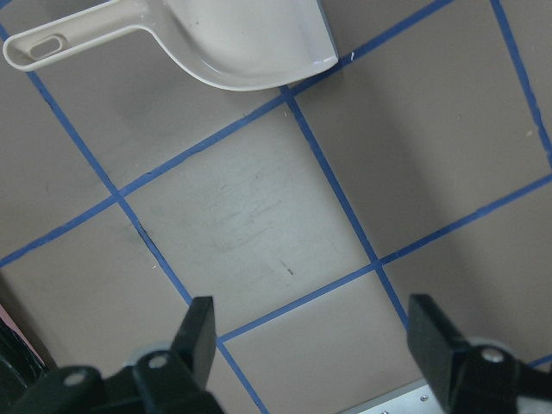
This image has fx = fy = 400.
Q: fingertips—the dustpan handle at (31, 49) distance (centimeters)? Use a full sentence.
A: The dustpan handle at (31, 49) sits 37.8 cm from the gripper's fingertips.
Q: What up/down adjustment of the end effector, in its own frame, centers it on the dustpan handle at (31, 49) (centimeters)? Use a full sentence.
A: The TCP, moving up or down in the gripper's frame to center on the dustpan handle at (31, 49), needs to go 13.7 cm up.
